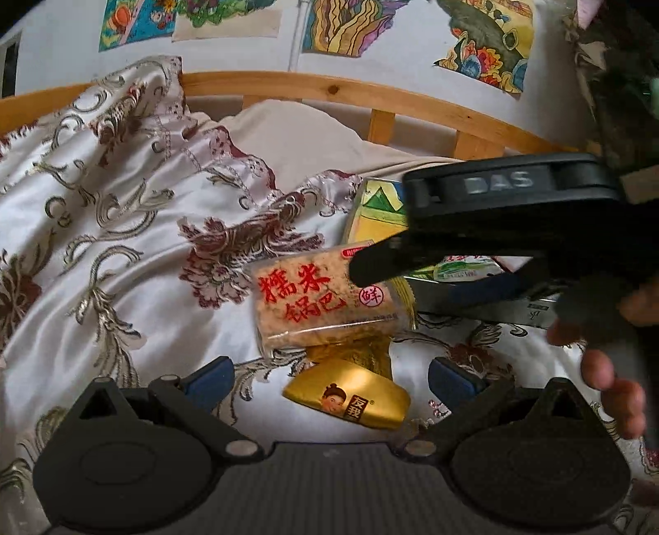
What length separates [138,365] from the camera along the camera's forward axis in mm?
142

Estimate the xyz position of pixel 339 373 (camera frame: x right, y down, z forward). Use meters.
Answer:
(0.004, 0.047, 0.161)

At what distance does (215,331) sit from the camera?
19.8 centimetres

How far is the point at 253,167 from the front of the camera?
39.2cm

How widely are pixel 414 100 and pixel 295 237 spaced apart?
42.4cm

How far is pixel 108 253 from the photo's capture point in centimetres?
17.4

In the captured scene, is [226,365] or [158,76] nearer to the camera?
[226,365]

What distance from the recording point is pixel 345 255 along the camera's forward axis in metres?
0.224

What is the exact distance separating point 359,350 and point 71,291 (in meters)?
0.195

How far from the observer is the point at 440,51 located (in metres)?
0.495

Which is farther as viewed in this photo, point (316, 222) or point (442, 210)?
point (316, 222)

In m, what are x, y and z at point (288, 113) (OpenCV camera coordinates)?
(-0.078, -0.305, 0.474)

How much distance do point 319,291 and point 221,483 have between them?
165 mm

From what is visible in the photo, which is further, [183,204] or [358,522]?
[183,204]

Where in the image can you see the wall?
(62, 62)

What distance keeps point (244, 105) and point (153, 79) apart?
22.5 cm

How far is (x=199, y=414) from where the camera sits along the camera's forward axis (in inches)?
2.82

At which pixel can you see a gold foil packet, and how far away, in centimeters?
(350, 397), 15.0 centimeters

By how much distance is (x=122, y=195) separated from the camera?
29.9cm
